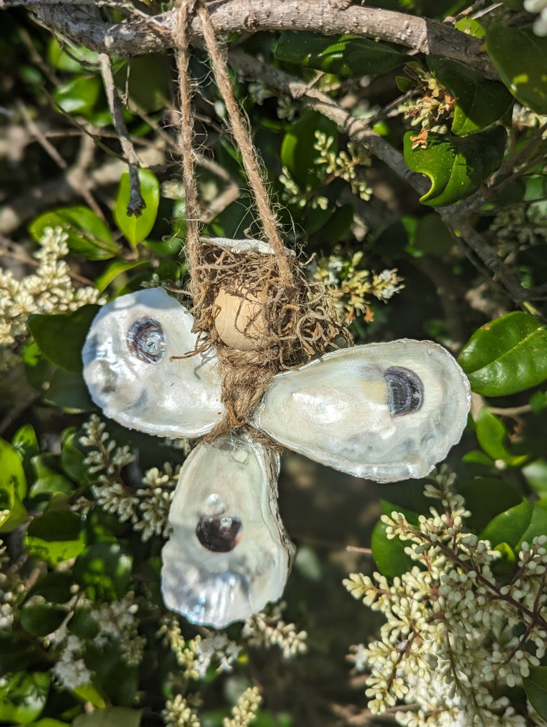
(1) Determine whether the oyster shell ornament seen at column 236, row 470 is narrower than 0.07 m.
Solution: Nope
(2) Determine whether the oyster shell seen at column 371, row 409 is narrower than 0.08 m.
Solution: Yep
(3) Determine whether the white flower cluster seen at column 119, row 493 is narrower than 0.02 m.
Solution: Nope
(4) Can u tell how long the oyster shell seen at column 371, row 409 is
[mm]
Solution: ~73 mm
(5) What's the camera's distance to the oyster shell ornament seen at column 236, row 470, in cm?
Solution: ~26.9 cm
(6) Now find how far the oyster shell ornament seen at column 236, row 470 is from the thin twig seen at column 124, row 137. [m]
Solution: ~0.126 m
